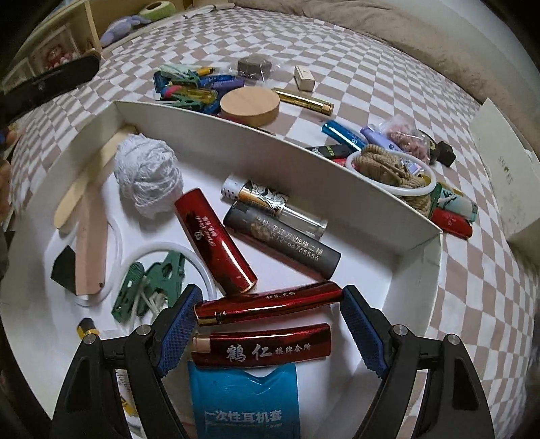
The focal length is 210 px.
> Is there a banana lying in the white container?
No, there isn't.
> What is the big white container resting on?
The white container is resting on a table covered with a checkered cloth.
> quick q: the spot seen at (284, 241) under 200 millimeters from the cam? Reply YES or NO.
YES
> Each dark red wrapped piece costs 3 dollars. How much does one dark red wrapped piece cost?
3 dollars
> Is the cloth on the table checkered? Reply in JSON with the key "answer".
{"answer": "yes"}
